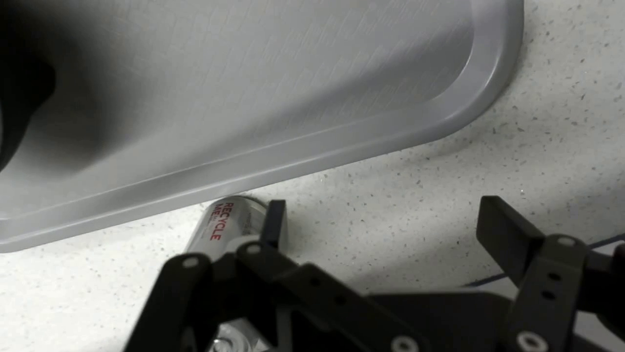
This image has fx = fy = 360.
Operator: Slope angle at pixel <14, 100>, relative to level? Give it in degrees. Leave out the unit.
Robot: 83
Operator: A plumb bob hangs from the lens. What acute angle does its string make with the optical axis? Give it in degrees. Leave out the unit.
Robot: 29
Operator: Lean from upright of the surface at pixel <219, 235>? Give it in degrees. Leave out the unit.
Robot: 0
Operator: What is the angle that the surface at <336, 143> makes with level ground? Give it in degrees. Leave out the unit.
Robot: 57
